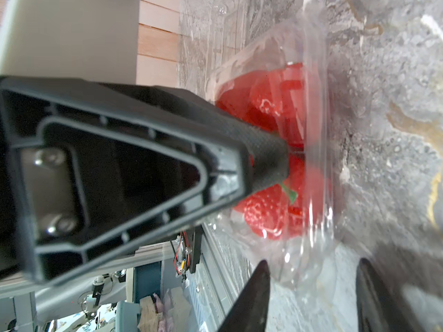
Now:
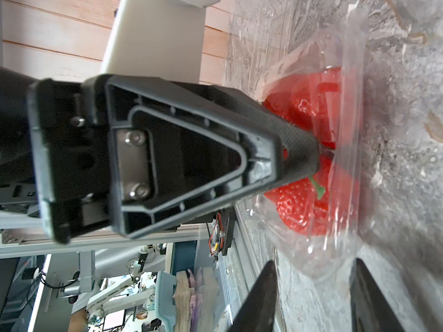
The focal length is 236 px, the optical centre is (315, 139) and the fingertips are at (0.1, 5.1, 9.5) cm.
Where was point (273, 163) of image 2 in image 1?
[240, 176]
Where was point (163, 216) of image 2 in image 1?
[99, 251]
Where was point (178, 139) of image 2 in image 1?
[113, 155]
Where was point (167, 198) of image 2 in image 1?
[103, 229]
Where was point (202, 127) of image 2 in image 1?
[146, 139]
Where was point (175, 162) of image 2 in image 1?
[111, 182]
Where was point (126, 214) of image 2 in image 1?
[43, 257]
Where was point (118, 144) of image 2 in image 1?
[24, 167]
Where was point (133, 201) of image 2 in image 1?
[53, 238]
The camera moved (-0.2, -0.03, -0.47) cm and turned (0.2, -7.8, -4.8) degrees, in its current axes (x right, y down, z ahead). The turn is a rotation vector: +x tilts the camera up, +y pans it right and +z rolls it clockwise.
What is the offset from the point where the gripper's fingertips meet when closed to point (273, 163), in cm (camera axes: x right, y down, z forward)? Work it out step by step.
Same point in image 1: (240, 176)
Lens distortion: small, but non-square pixels can throw off triangulation
Depth ≈ 8.1 cm
Right of the camera = (x - centre x) · depth / focal length = (273 - 315) · 8.1 / 236 = -1.4 cm
Down from the camera = (y - centre y) · depth / focal length = (163 - 139) · 8.1 / 236 = 0.8 cm
From the fingertips = (right, down, depth) - fingertips = (-1.4, 0.8, 8.1) - (0.1, 5.1, 9.5) = (-1.5, -4.3, -1.4) cm
Between the fingers? no
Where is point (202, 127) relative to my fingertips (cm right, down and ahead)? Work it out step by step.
Same point in image 1: (146, 139)
Lens distortion: small
With the camera's turn undone = (146, 139) rotated by (-0.2, 7.8, 4.8) degrees = (191, 128)
Parallax in x = 191 - 202 = -11 px
Pixels from centre = 191 - 315 = -124 px
Depth = (focal length · move right - pixels from centre · move ahead) / parallax = (236 · (-0.2) - (-124) · (-0.47)) / (-11) = (-47.2 - 58.28) / (-11) = -105.48 / (-11) = 9.6 cm
Right of the camera = (x - centre x) · depth / focal length = (202 - 315) · 9.6 / 236 = -4.6 cm
Down from the camera = (y - centre y) · depth / focal length = (127 - 139) · 9.6 / 236 = -0.5 cm
From the fingertips = (right, down, depth) - fingertips = (-4.6, -0.5, 9.6) - (0.1, 5.1, 9.5) = (-4.7, -5.6, 0.1) cm
Between the fingers? no
